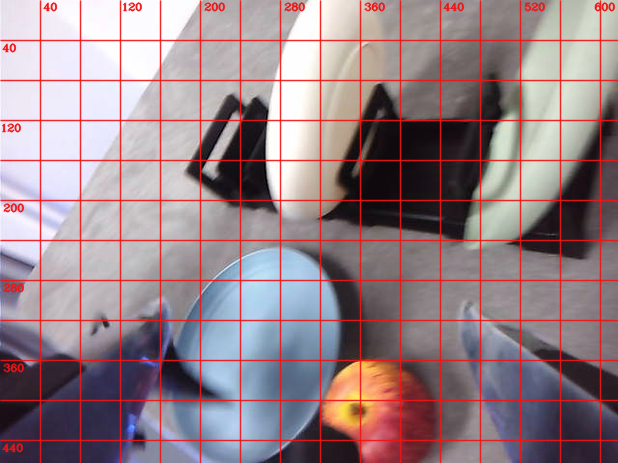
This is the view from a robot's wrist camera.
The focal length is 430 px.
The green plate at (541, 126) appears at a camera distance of 0.197 m.
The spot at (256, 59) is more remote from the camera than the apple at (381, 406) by 0.428 m.
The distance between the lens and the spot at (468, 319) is 0.128 m.
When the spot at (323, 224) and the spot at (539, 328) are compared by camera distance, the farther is the spot at (323, 224).
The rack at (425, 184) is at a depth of 0.403 m.
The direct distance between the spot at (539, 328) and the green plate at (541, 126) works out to 0.162 m.
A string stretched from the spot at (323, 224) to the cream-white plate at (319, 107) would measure 0.178 m.
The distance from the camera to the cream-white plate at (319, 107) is 0.297 m.
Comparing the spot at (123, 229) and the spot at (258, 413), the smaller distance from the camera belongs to the spot at (258, 413).
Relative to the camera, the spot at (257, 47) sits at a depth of 0.715 m.
